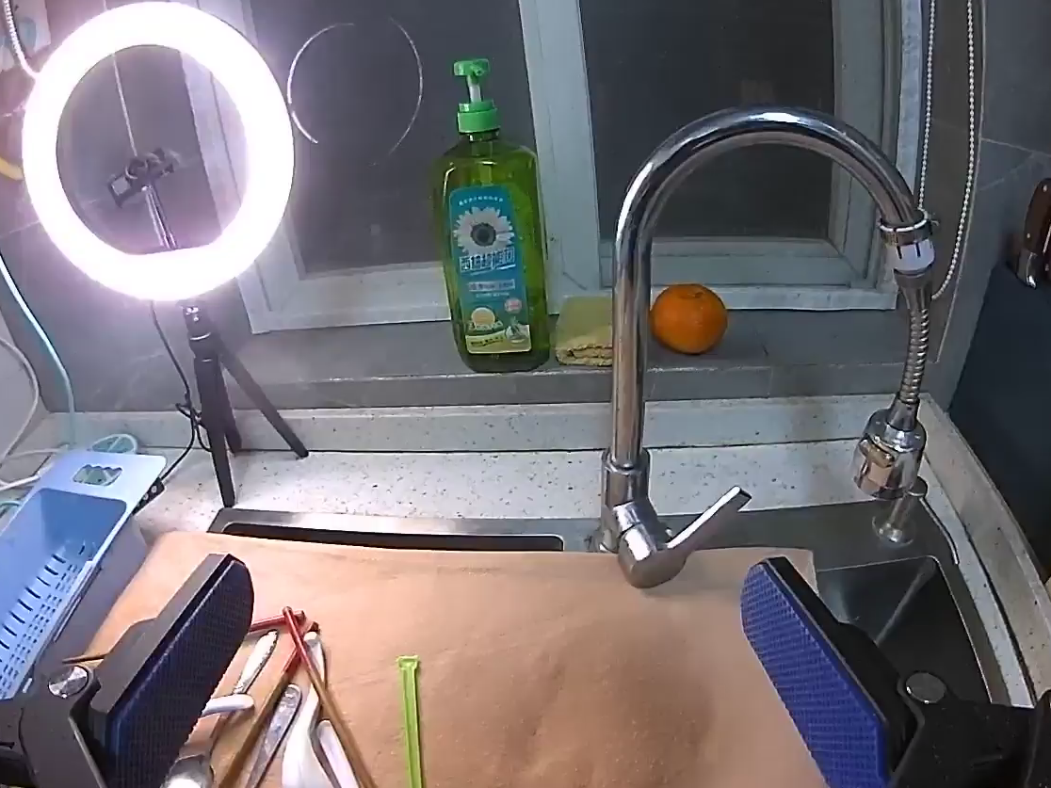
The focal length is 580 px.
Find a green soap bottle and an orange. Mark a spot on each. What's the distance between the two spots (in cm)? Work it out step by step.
Green soap bottle: pixel (493, 246), depth ~ 48.0 cm
Orange: pixel (687, 318), depth ~ 52.0 cm
Difference across the image ~ 19.0 cm
Depth difference = 52.0 - 48.0 = 4.0 cm
Distance = sqrt(difference across the image**2 + depth difference**2) = sqrt(19.0**2 + 4.0**2) = 19.4 cm
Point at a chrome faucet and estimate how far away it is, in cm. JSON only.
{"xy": [634, 321], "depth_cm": 34.0}
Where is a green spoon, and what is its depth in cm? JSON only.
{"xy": [412, 763], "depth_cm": 29.2}
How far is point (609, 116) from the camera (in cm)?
54.3
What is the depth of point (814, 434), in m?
0.531
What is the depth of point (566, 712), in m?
0.314
